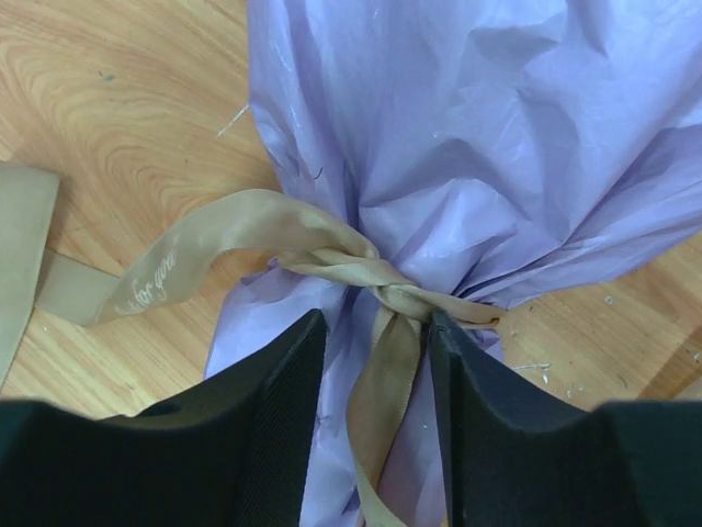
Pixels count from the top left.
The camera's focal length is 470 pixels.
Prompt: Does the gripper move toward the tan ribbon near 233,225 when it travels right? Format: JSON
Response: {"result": false}

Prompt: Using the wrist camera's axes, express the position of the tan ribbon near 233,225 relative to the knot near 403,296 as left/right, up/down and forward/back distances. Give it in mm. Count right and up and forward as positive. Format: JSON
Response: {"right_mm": -49, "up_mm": 21, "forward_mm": -8}

